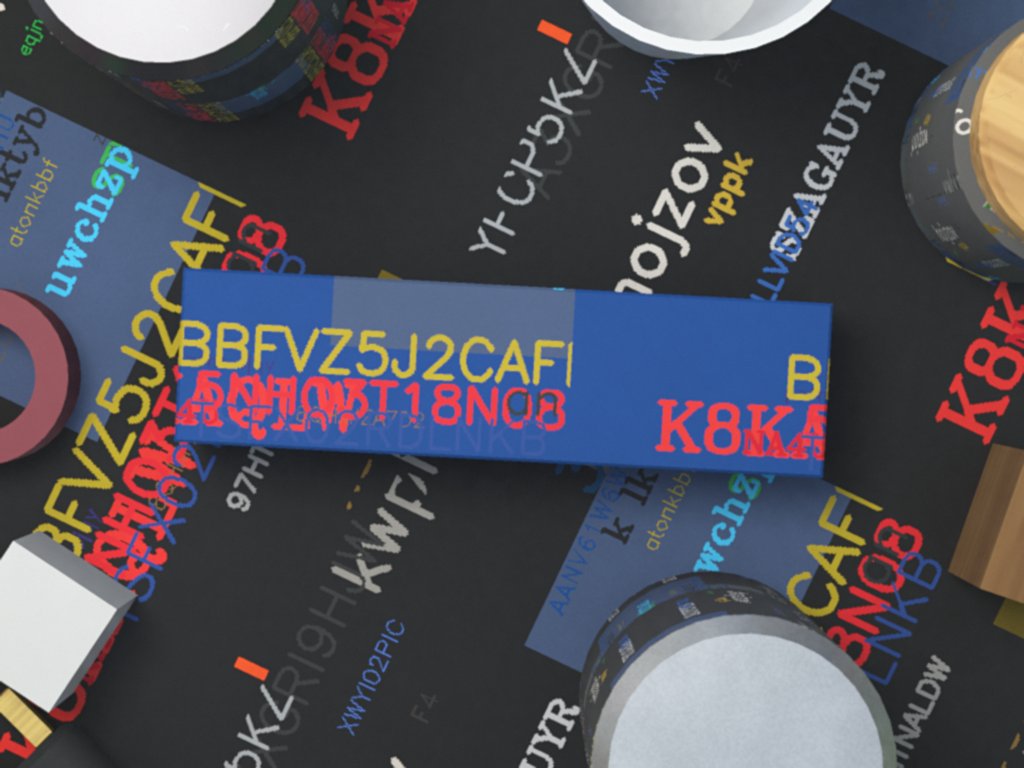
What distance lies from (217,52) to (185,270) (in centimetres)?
8.8

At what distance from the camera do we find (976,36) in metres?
0.646

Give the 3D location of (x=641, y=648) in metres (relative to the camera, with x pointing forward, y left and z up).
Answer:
(0.551, -0.032, -0.065)

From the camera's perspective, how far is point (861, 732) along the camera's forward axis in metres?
0.539

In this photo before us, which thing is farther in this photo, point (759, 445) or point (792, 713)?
point (759, 445)

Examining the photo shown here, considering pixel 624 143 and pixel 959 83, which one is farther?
pixel 624 143

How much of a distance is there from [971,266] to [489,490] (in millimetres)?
150

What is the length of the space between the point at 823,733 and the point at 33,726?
9.10 inches

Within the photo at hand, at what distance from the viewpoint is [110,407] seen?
2.125 ft

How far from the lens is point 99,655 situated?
2.130 feet

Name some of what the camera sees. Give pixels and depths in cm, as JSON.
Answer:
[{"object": "cube", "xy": [53, 618], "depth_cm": 61.5}]

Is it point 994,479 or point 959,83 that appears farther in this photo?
point 994,479

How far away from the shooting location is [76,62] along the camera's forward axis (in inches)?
25.43

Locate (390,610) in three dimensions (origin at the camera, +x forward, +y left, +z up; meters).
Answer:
(0.649, 0.035, -0.065)

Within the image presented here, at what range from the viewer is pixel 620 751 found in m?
0.539

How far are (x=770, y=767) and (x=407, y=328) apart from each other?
0.512ft

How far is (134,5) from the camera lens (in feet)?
1.758

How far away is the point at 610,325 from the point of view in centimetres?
60.8
